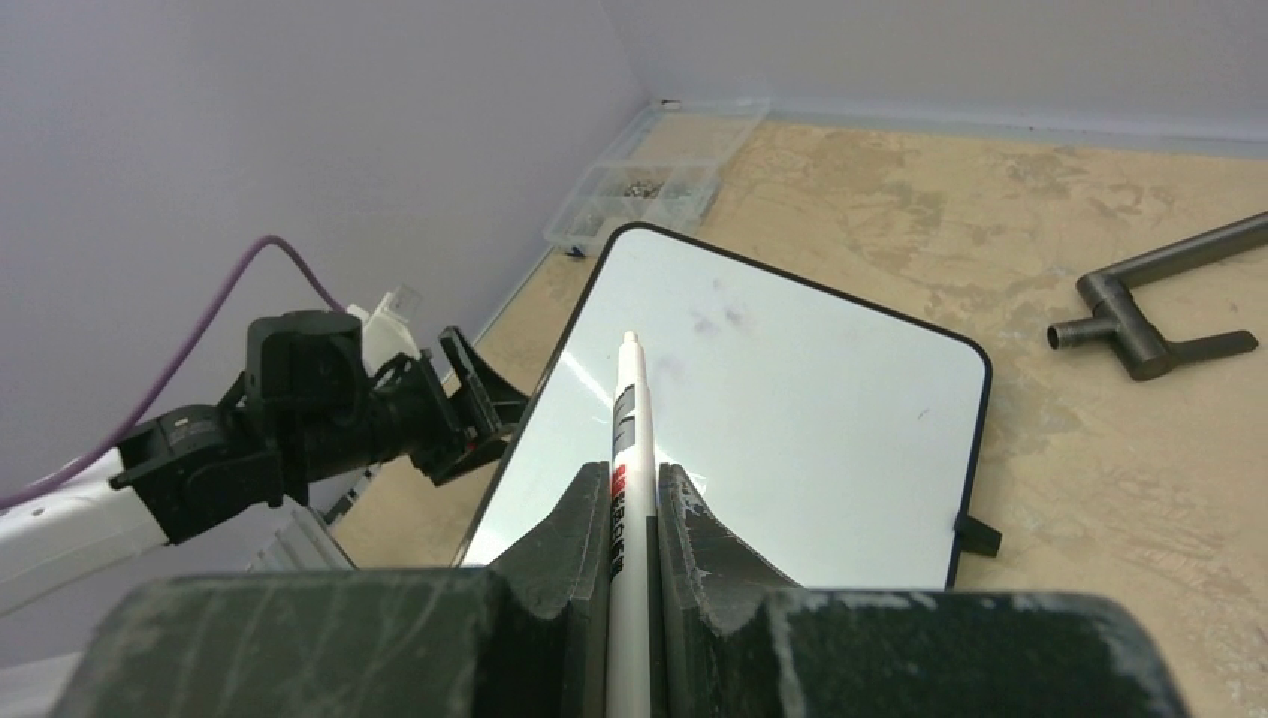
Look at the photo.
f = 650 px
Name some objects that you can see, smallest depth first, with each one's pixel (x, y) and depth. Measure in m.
- whiteboard: [838, 436], 0.443 m
- dark metal pipe: [1117, 319], 0.455 m
- clear plastic box: [663, 169], 0.800 m

